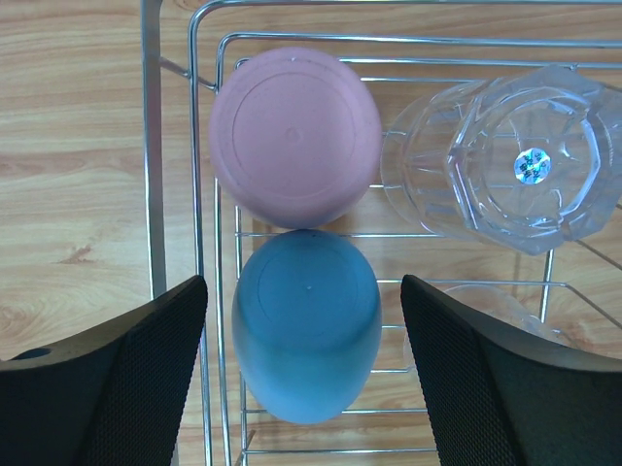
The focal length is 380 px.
Input: Tell me if the spot at pixel (86, 55) is farther away than the spot at pixel (435, 410). (Y/N)
Output: Y
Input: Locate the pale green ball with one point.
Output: I can't answer that: there isn't a pale green ball in the photo.
Input: Which is nearer to us in this shot, the spot at pixel (173, 304) or the spot at pixel (569, 126)?
Output: the spot at pixel (173, 304)
Input: The rack seen at (151, 175) and the spot at pixel (18, 66): which one is nearer to the camera?
Output: the rack seen at (151, 175)
